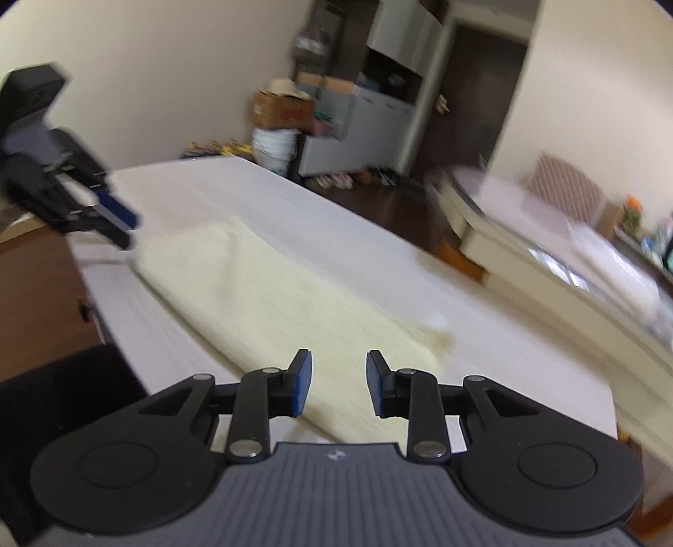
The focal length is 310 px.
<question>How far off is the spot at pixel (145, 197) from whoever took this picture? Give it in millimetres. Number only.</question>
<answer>361</answer>
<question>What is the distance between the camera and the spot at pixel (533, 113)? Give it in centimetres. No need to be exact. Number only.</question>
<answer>131</answer>
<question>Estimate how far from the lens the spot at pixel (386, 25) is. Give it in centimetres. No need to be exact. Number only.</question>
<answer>184</answer>
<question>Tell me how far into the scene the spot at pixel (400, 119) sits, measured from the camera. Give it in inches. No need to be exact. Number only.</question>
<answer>111</answer>
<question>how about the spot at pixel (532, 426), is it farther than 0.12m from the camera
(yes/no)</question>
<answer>No</answer>
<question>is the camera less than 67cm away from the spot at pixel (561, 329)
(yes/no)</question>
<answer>Yes</answer>
